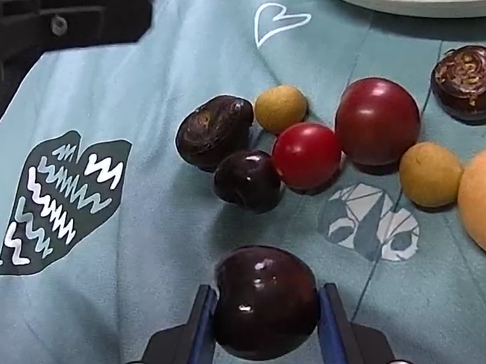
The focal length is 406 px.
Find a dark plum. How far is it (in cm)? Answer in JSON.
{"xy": [265, 302], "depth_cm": 10.7}
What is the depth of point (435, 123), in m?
0.180
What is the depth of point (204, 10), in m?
0.326
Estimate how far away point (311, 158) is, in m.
0.177
